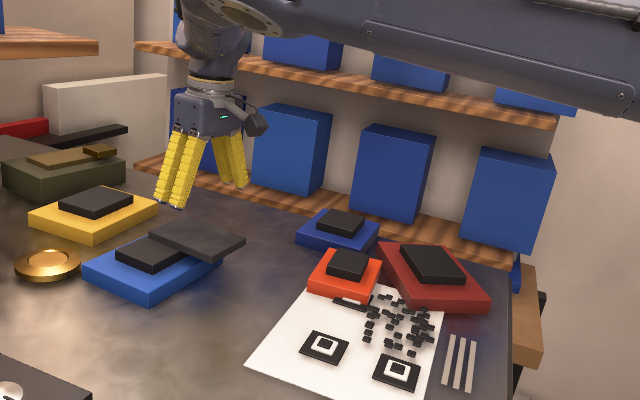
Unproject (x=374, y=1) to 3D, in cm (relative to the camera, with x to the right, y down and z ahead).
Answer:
(3.2, -11.8, 30.1)

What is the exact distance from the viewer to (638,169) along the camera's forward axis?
160.6 cm

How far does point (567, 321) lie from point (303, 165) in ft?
3.786

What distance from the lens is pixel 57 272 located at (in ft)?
2.444

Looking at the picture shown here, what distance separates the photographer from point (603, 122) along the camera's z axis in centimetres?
160.1

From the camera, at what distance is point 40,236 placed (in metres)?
0.870

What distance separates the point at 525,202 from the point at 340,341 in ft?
2.407

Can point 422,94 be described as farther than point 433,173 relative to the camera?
No

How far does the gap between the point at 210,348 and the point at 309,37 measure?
2.892ft

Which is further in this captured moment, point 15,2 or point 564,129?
point 564,129

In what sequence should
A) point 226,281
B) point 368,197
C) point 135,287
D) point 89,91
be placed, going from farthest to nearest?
point 89,91 > point 368,197 > point 226,281 > point 135,287

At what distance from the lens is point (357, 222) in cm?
100.5

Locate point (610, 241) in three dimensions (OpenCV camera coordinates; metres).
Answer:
(0.970, 0.139, 1.696)

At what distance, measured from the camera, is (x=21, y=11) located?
1410 mm

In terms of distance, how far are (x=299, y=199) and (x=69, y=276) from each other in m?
0.748

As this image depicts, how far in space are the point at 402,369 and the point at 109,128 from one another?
55.46 inches

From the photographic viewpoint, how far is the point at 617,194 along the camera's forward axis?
1.647m

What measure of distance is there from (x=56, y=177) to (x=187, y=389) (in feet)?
1.980

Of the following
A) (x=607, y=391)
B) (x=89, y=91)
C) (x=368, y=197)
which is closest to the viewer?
(x=368, y=197)

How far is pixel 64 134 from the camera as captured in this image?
157.1cm

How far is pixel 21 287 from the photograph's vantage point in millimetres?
725

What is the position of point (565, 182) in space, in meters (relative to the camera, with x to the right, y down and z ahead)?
(0.817, -0.058, 1.690)

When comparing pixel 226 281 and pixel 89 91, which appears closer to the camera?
pixel 226 281
